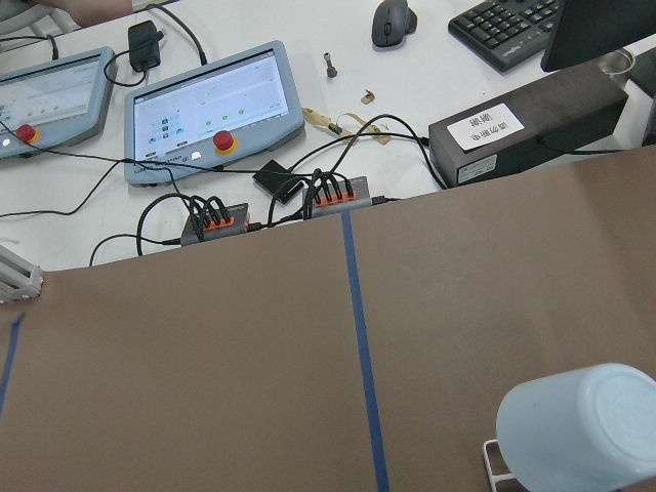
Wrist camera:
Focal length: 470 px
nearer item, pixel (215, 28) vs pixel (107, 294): pixel (107, 294)
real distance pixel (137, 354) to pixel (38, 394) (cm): 12
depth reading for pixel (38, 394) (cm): 50
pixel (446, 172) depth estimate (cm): 62
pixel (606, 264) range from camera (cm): 44
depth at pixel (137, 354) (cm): 50
